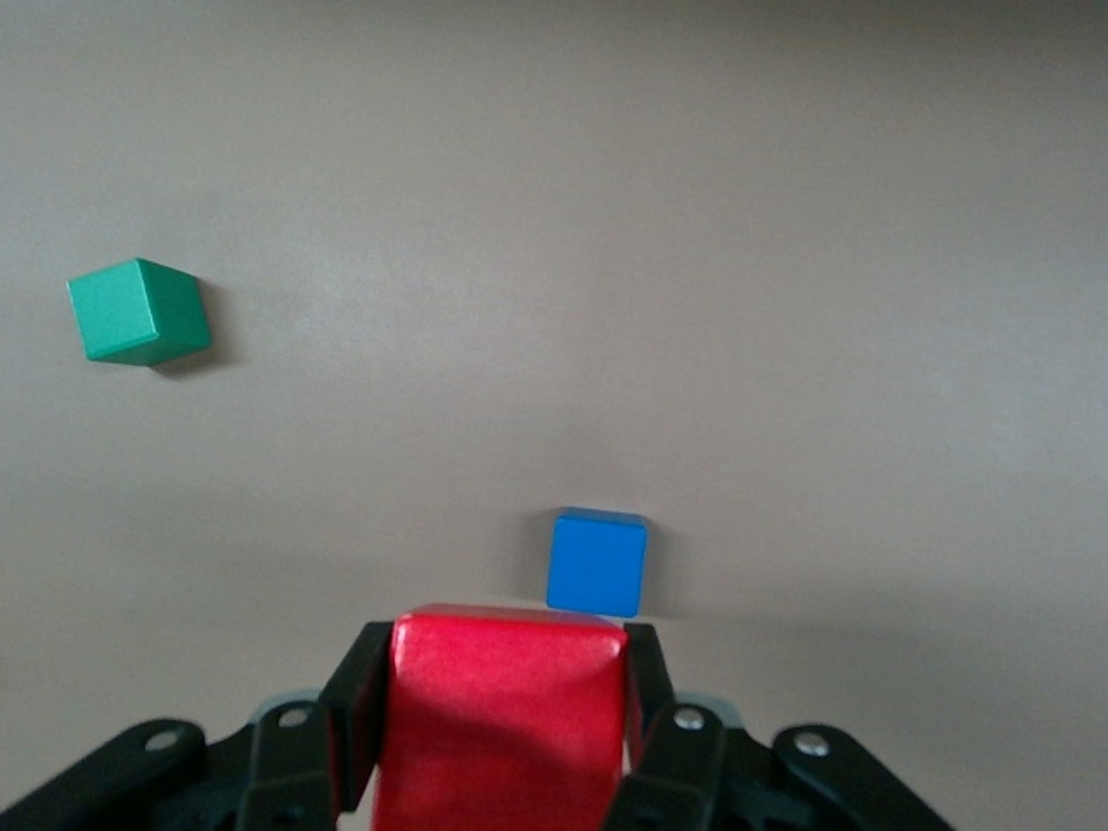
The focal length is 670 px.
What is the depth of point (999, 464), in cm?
37.8
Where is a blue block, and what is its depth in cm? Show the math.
Position in the image: (598, 549)
Edge pixels: (552, 556), (643, 567)
Apparent size = sqrt((643 - 552)**2 + (567 - 556)**2) = 92 px
Real size ~ 4.8 cm
Distance = focal length * real size / apparent size = 670 * 4.8 / 92 = 35.0 cm
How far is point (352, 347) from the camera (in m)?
0.420
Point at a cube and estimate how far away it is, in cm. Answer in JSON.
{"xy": [141, 310], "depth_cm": 38.4}
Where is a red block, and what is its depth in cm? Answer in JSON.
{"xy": [506, 696], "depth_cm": 15.4}
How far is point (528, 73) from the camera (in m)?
0.407
